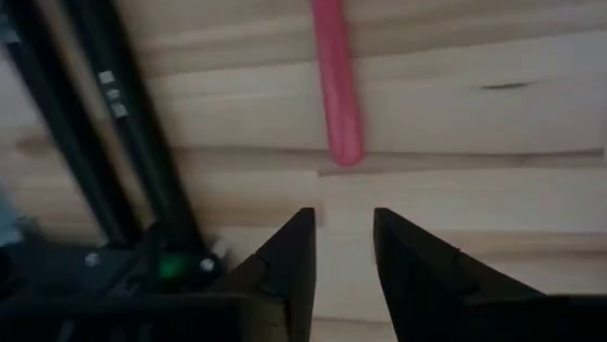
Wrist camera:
(1) What's the camera's distance to the surface at 129,87? Use cm. Tell me briefly.
Solution: Close to 22.0 cm.
(2) How far into the scene is the surface at 551,97, counting from the camera? Use cm. Tell me briefly.
Solution: The depth is 17.1 cm.
(3) In this image, which is closer: the surface at 10,202 or the surface at 108,196? Tell me briefly.
Solution: The surface at 108,196 is nearer.
